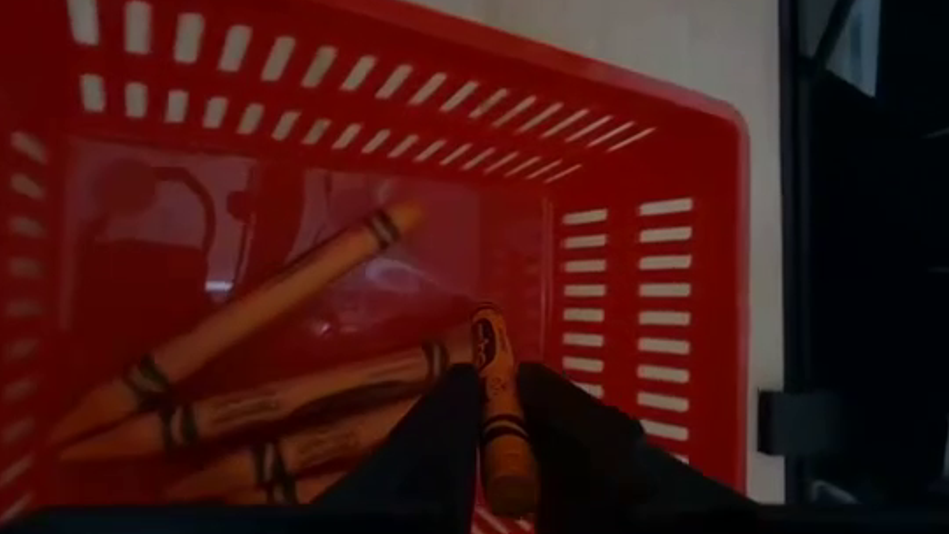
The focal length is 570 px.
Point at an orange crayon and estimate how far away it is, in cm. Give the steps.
Position in the image: (127, 392)
Edges: (55, 441), (415, 205)
Apparent size = √((415 − 55)² + (441 − 205)²) = 430 px
Actual size ≈ 9.4 cm
Depth = focal length × actual size / apparent size = 570 × 9.4 / 430 = 12.5 cm
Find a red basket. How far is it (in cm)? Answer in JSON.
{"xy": [155, 122], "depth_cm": 11.6}
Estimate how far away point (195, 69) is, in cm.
9.9
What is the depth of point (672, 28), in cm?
20.7
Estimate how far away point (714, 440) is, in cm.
13.7
